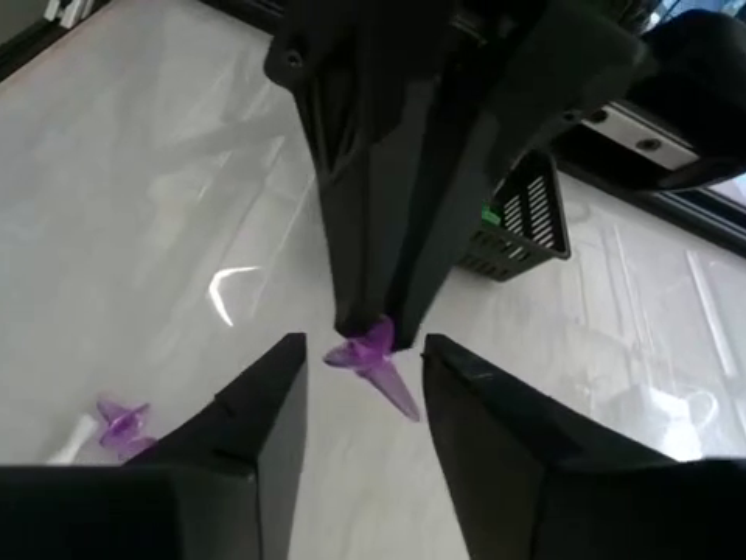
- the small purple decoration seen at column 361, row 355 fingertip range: 1.0cm.
